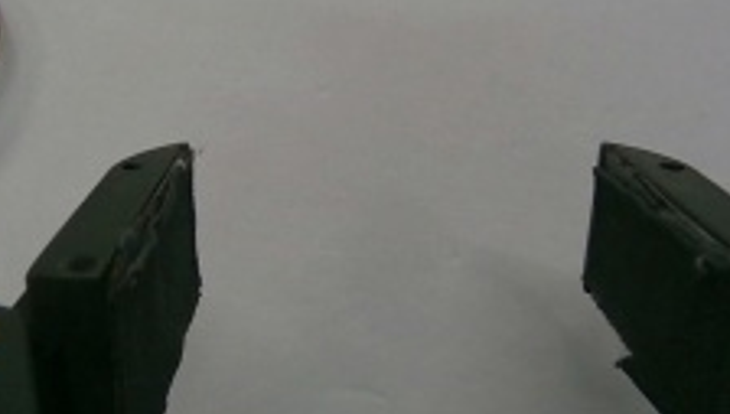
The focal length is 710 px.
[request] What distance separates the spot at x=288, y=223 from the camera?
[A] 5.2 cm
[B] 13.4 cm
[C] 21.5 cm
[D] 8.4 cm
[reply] B
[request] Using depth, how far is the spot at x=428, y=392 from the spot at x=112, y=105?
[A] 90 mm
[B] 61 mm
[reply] A
